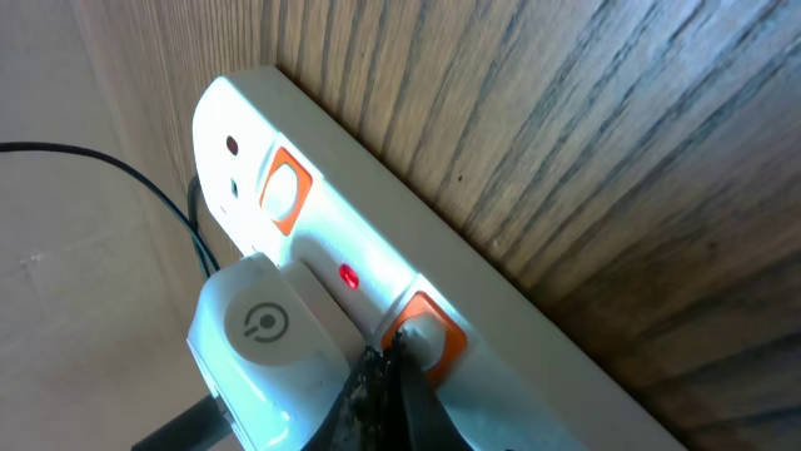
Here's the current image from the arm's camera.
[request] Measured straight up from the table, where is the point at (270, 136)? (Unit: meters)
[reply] Roughly 0.020 m
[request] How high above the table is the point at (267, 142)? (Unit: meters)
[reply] Roughly 0.021 m
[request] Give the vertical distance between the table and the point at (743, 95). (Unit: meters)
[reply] Roughly 0.000 m
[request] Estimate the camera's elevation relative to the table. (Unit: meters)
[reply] Roughly 0.070 m
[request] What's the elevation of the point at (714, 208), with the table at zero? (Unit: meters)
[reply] Roughly 0.000 m
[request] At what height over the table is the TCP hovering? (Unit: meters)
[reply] Roughly 0.029 m
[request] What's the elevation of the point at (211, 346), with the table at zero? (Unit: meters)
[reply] Roughly 0.058 m
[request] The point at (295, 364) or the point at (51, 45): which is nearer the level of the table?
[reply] The point at (51, 45)
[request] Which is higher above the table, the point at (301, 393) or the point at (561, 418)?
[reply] The point at (301, 393)
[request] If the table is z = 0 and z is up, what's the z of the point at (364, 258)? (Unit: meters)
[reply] Roughly 0.022 m
